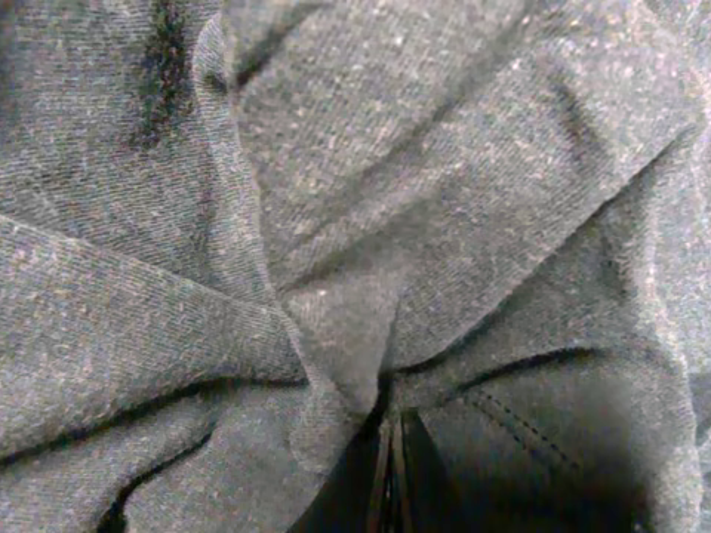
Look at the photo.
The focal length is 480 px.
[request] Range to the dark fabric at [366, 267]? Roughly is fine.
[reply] 94 millimeters
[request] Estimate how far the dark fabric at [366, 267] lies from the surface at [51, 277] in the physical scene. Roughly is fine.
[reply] 56 millimeters
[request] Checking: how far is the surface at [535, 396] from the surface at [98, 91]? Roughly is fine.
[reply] 103 millimeters
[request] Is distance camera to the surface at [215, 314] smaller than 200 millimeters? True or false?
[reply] true
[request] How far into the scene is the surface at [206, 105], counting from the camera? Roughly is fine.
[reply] 88 millimeters
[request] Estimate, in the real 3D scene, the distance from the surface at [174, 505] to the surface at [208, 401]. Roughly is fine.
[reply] 20 millimeters
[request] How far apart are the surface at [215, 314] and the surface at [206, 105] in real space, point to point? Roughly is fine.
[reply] 39 millimeters
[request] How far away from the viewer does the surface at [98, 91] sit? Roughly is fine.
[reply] 85 millimeters
